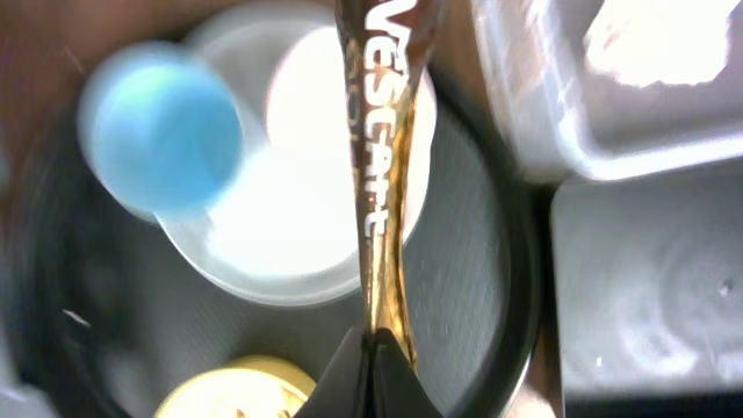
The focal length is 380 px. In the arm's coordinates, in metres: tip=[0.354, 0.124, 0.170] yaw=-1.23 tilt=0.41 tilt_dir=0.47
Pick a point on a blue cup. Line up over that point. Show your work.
Blue cup: at (158, 120)
Where the gripper would land: (382, 251)
Gap right in the image ≈ -0.109 m
Gap up in the image ≈ 0.076 m
Image right, in the arm's axes = (cos(yaw), sin(yaw)) = (cos(-1.23), sin(-1.23)) = (0.334, -0.942)
Image up, in the arm's axes = (-sin(yaw), cos(yaw)) = (0.942, 0.334)
Move = gap right * image right + gap up * image up = -0.109 * (0.334, -0.942) + 0.076 * (0.942, 0.334) = (0.035, 0.128) m
New position = tip + move = (0.354, 0.124) + (0.035, 0.128) = (0.389, 0.252) m
Length of the move = sqrt(0.035^2 + 0.128^2) = 0.133 m
Lined up before moving (within 0.02 m)? 0.133 >= 0.02, so no
